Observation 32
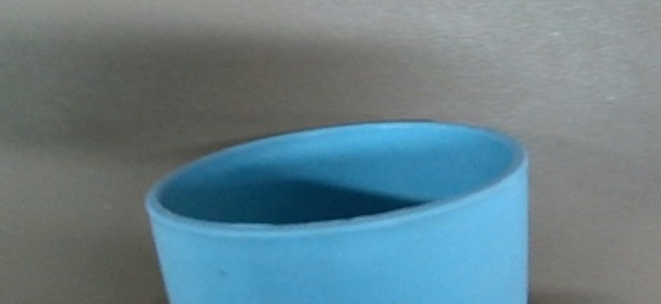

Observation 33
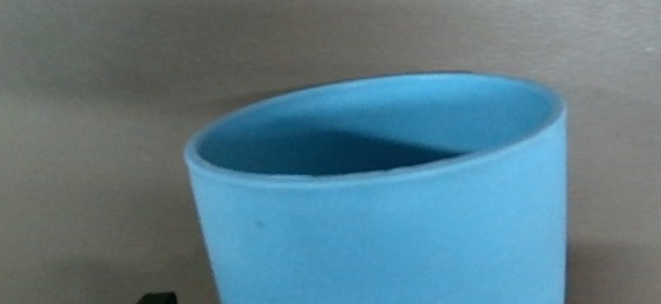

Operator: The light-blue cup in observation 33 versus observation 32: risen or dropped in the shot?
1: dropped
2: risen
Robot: 2
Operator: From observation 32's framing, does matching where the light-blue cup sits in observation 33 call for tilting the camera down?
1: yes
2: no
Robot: 1
